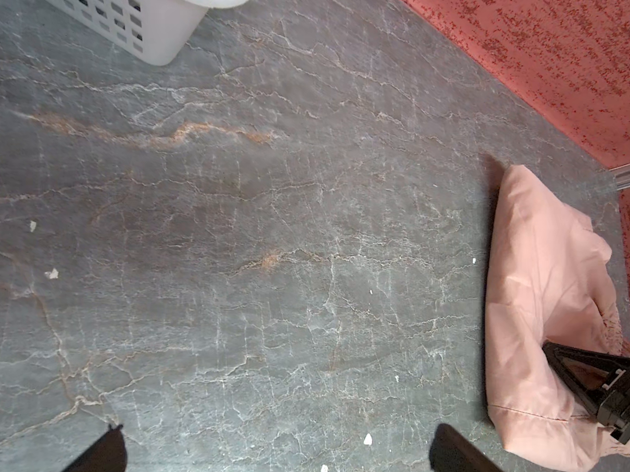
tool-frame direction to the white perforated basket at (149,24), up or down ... up
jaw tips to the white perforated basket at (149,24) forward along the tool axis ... 16 centimetres
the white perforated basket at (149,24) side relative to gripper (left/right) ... left
